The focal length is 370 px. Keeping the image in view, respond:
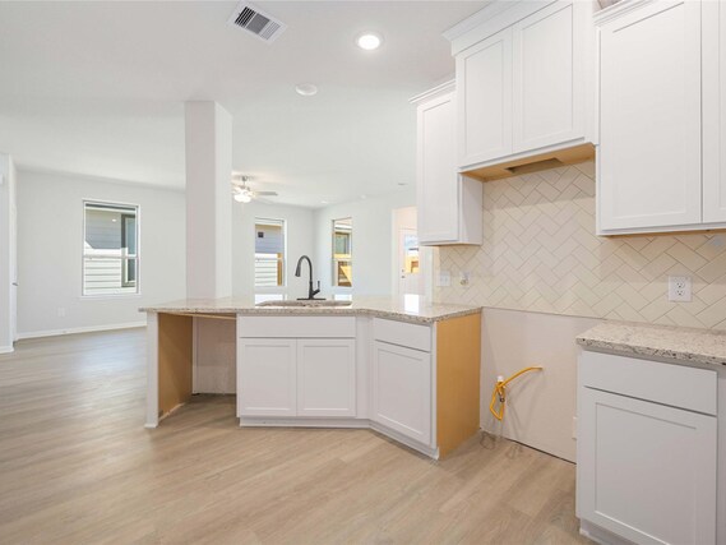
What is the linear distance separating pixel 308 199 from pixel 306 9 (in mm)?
5972

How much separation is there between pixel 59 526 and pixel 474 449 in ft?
6.97

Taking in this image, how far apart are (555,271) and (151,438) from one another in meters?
2.81

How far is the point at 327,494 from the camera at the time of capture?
72.5 inches

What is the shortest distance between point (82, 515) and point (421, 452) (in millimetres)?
1730

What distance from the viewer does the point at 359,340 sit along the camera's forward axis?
2.53 meters

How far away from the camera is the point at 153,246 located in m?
6.96

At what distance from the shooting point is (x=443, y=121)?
2.47 meters

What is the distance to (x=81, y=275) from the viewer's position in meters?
6.27

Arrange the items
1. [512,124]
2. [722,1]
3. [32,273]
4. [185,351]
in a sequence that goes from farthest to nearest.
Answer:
1. [32,273]
2. [185,351]
3. [512,124]
4. [722,1]

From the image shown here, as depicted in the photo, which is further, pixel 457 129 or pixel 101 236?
pixel 101 236

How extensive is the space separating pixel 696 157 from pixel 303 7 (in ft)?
6.85

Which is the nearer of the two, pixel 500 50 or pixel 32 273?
pixel 500 50

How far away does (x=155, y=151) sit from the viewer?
15.4 ft

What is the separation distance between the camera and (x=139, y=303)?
6.89 m

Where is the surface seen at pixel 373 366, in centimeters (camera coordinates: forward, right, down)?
(250, 7, 64)

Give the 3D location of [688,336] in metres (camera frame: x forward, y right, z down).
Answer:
(1.54, 1.38, 0.27)

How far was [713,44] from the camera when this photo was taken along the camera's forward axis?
1.45m

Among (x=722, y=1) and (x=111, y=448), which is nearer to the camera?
(x=722, y=1)

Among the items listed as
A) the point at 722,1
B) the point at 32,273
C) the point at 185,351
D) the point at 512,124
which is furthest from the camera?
the point at 32,273

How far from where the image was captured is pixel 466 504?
5.78 ft

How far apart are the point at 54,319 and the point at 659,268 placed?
7.73 m

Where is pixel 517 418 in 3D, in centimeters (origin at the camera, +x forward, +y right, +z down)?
(237, 100, 94)
